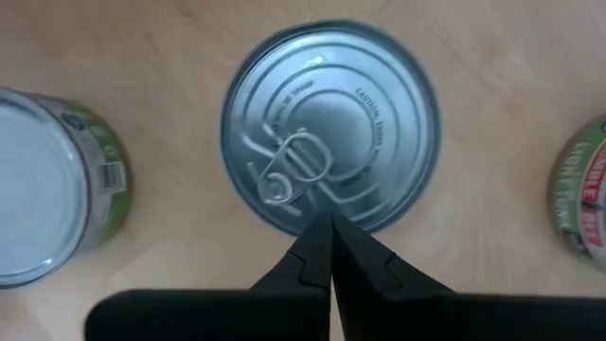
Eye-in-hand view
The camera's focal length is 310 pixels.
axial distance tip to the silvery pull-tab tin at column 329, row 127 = 4.5 cm
